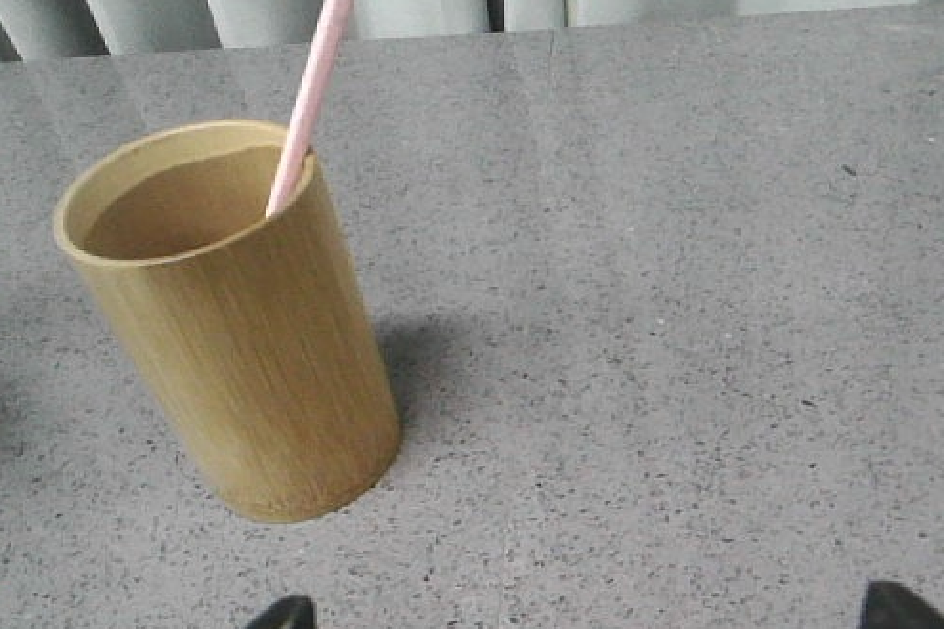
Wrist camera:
- What size is the bamboo cup along its longest edge? Roughly is fine. Reply in plain English.
- My estimate is 144 millimetres.
- Give me the width of the bamboo cup, please. Roughly is fine. Reply in plain English.
- 76 millimetres wide.
- What's the camera depth reading for the bamboo cup? Roughly is fine. Reply in plain English.
- Depth: 285 millimetres.
